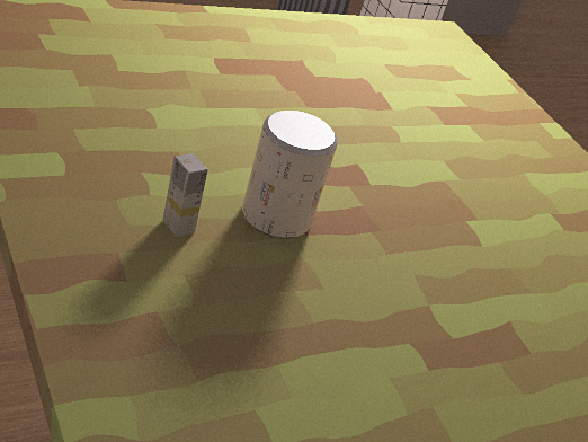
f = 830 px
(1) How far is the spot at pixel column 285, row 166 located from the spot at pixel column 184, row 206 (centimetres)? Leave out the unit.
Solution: 10.2
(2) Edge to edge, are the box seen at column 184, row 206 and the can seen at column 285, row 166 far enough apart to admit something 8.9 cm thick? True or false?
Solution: false
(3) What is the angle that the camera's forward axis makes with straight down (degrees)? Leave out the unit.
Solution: 54
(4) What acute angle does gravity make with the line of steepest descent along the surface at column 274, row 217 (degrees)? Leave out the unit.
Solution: 0
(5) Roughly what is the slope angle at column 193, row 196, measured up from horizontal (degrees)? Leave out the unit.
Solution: 90
